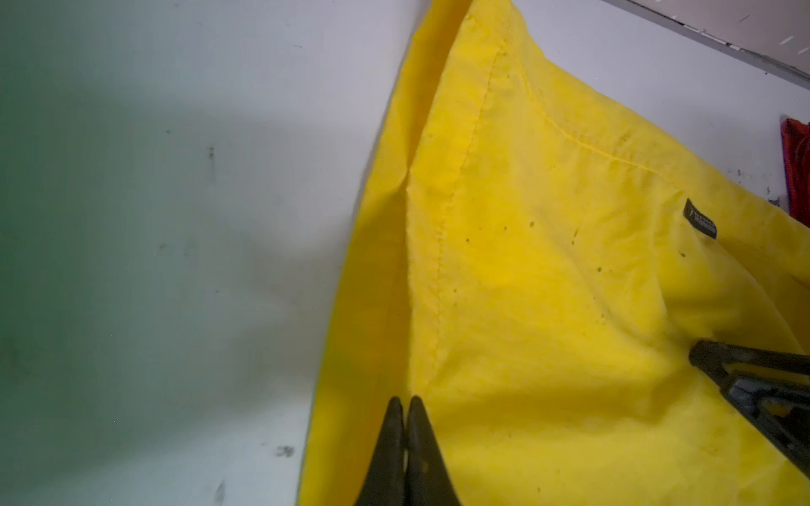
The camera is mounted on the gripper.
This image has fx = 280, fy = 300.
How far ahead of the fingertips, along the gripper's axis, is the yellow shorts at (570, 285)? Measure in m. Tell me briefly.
Close to 0.063 meters.
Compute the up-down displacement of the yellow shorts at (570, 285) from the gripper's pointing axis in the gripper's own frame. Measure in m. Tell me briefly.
Roughly 0.003 meters up.
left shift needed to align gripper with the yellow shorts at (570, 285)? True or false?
False
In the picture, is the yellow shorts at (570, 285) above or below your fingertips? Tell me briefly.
In the picture, the yellow shorts at (570, 285) is above the fingertips.
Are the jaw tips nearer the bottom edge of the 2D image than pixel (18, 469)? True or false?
False.
